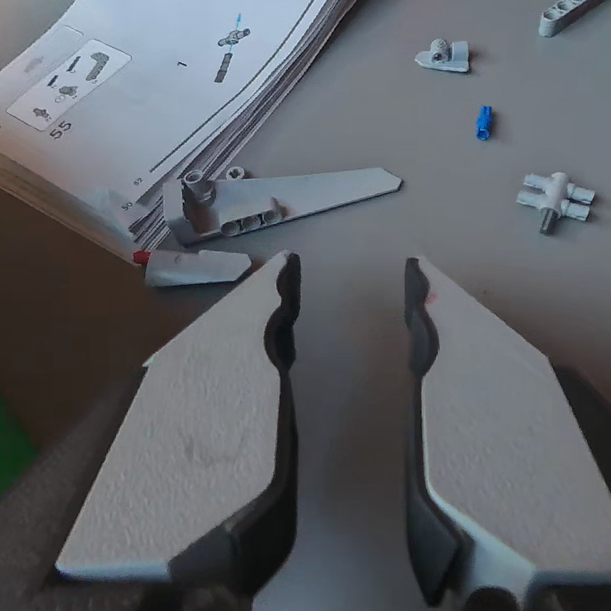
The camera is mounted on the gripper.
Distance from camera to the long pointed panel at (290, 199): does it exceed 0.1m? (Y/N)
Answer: Y
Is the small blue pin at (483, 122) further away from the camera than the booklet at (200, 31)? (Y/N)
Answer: N
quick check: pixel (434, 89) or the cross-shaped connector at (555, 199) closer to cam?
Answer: cross-shaped connector at (555, 199)
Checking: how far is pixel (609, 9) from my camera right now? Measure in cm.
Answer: 22.2
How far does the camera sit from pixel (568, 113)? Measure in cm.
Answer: 20.2
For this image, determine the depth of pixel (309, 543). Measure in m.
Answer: 0.153
